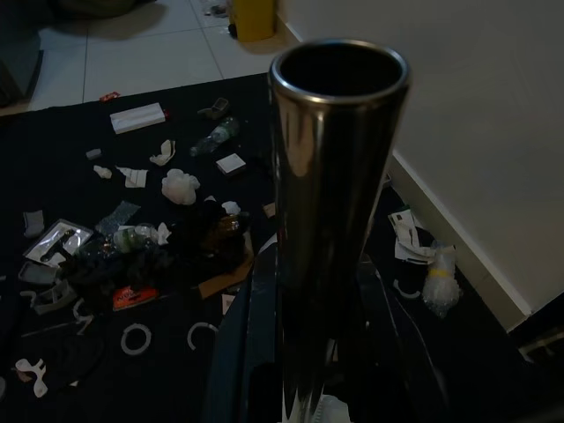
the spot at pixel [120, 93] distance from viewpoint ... 137 cm.
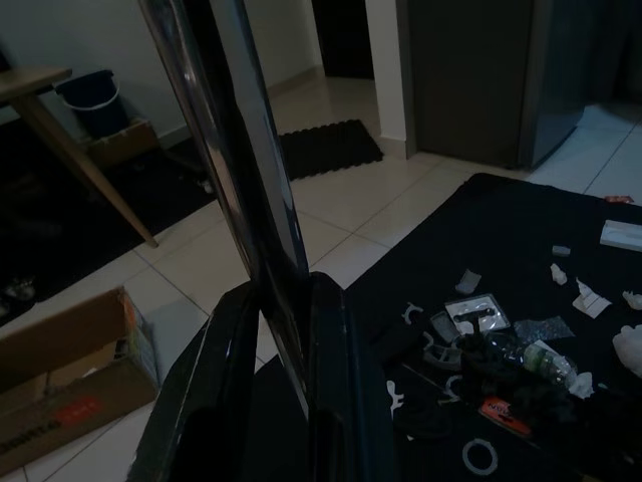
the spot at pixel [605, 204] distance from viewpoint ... 125 cm.
